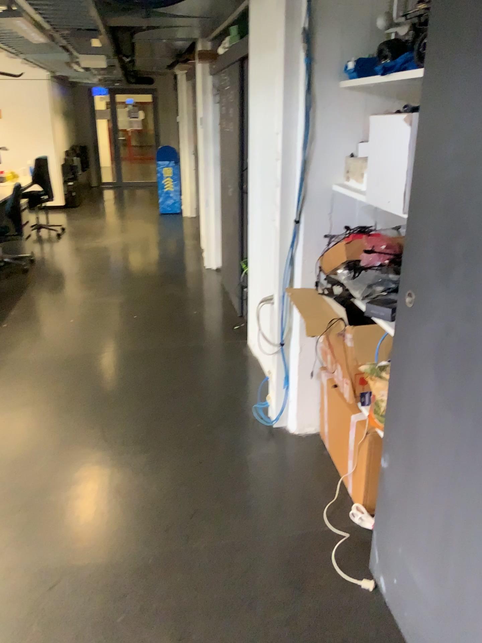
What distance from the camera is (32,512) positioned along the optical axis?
2203mm

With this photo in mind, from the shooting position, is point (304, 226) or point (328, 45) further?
point (304, 226)

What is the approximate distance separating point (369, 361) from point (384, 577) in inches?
28.1

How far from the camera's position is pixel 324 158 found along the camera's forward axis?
2285mm

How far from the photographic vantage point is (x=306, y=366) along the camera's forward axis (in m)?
2.63

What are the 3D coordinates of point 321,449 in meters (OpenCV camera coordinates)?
(0.40, 0.67, 2.64)

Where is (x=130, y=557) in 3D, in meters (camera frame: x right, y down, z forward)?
(-0.41, 0.90, 1.98)

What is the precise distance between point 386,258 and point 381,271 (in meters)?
0.08

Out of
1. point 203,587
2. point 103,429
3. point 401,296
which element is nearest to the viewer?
point 401,296

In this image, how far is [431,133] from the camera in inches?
50.8

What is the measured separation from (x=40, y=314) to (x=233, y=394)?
6.83 ft

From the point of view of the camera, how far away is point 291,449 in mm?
2635

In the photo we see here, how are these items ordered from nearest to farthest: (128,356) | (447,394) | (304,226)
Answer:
1. (447,394)
2. (304,226)
3. (128,356)

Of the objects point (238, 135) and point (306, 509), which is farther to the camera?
point (238, 135)

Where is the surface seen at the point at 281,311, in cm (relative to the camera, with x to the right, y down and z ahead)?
(20, -1, 259)

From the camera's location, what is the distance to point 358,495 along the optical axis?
2.13 m

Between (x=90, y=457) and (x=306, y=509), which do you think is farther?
(x=90, y=457)

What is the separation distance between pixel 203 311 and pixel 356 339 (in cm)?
260

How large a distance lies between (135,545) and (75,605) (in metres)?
0.31

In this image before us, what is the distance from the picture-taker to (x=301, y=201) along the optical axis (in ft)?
7.83

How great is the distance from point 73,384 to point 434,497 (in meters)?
2.42

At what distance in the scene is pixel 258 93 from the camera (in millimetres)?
2334

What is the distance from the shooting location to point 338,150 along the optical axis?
227 cm
